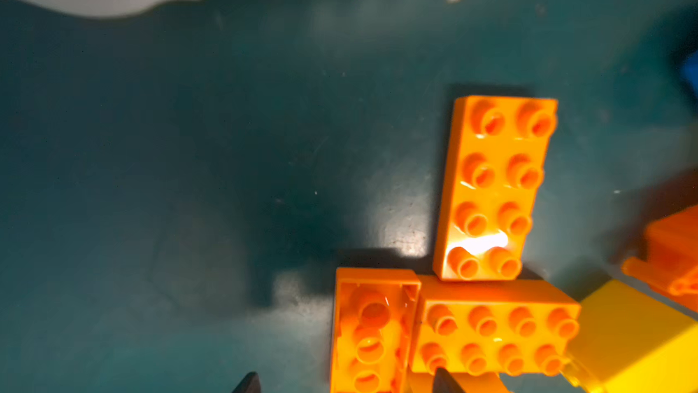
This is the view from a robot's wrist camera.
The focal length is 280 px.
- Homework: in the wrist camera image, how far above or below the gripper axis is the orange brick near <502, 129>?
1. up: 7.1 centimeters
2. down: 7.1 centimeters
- 1.
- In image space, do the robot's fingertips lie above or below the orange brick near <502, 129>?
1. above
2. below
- 2.
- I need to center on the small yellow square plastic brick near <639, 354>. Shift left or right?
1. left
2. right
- 2.
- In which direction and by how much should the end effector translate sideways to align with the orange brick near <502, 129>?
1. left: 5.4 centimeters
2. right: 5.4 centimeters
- 2.
